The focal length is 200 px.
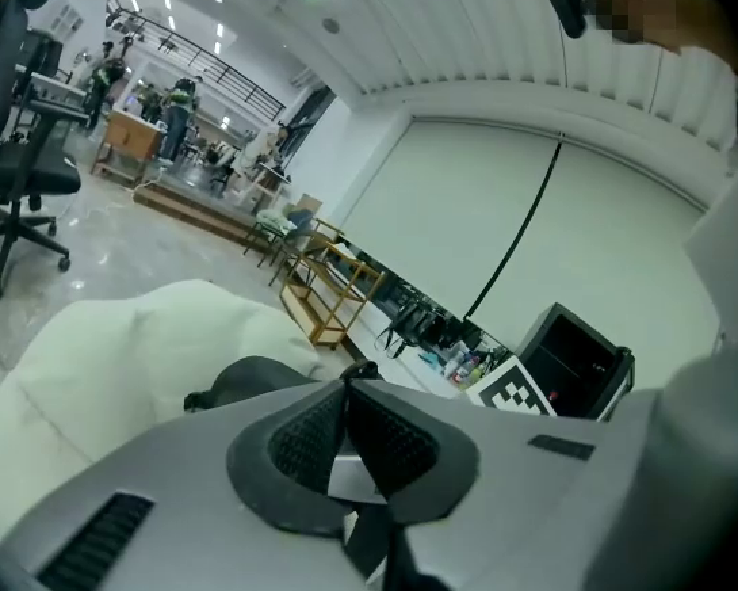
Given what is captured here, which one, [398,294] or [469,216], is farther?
[398,294]

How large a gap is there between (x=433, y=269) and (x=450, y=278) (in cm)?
16.0

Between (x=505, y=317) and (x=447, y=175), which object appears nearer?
(x=505, y=317)

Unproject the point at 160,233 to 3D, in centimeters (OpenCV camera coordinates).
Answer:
(-175.1, -49.4, 116.9)

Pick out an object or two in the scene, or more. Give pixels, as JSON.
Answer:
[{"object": "beanbag", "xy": [114, 354]}]

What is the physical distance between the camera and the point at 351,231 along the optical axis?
7.440ft

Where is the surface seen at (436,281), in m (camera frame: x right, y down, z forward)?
(0.542, -0.109, 1.612)

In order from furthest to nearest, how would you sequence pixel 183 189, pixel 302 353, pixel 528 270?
1. pixel 183 189
2. pixel 528 270
3. pixel 302 353

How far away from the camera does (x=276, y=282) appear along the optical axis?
77.11 inches

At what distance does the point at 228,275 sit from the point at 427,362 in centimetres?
168.5

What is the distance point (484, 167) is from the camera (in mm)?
1515

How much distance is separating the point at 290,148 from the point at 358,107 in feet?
9.994

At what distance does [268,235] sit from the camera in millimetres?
2415

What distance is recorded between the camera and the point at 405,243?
1.841m

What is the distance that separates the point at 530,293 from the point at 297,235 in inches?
84.92

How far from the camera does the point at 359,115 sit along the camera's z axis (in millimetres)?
2430

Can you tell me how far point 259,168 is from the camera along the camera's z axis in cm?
250.7

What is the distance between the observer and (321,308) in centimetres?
181.0
